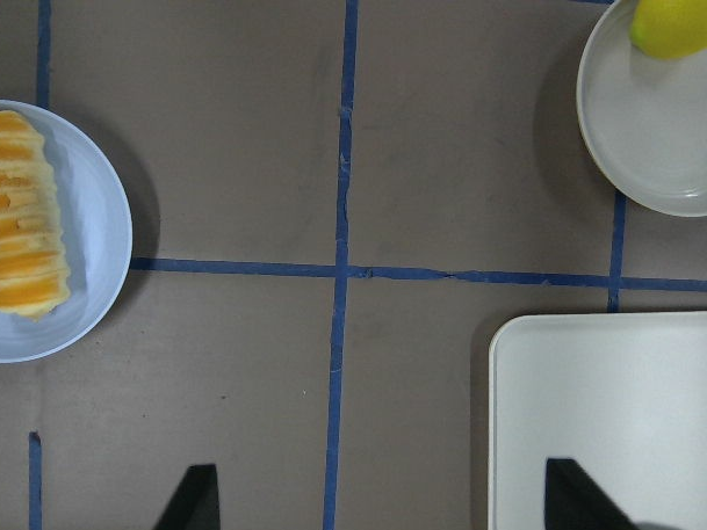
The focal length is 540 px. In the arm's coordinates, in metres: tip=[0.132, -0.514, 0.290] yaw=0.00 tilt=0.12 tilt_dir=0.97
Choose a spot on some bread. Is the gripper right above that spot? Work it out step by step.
Bread: pixel (12, 208)
Spot straight below the gripper: (331, 347)
Offset right in the image ≈ -0.232 m
Offset up in the image ≈ 0.115 m
Image right, in the arm's axes = (cos(yaw), sin(yaw)) = (cos(0.00), sin(0.00)) = (1.000, 0.000)
Image up, in the arm's axes = (-sin(yaw), cos(yaw)) = (0.000, 1.000)
Move = offset right × image right + offset up × image up = -0.232 × (1.000, 0.000) + 0.115 × (0.000, 1.000) = (-0.232, 0.115) m
Goal = tip + move = (0.132, -0.514) + (-0.232, 0.115) = (-0.100, -0.399) m
Length of the move = √((-0.232)² + 0.115²) = 0.259 m
Lined up (within 0.02 m)? 0.259 ≥ 0.02, so no
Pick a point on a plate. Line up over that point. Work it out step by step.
Plate: pixel (96, 219)
Spot straight below the gripper: (331, 347)
Offset right in the image ≈ -0.187 m
Offset up in the image ≈ 0.111 m
Image right, in the arm's axes = (cos(yaw), sin(yaw)) = (cos(0.00), sin(0.00)) = (1.000, 0.000)
Image up, in the arm's axes = (-sin(yaw), cos(yaw)) = (0.000, 1.000)
Move = offset right × image right + offset up × image up = -0.187 × (1.000, 0.000) + 0.111 × (0.000, 1.000) = (-0.187, 0.111) m
Goal = tip + move = (0.132, -0.514) + (-0.187, 0.111) = (-0.055, -0.403) m
Length of the move = √((-0.187)² + 0.111²) = 0.217 m
Lined up to begin with (within 0.02 m)? 0.217 ≥ 0.02, so no
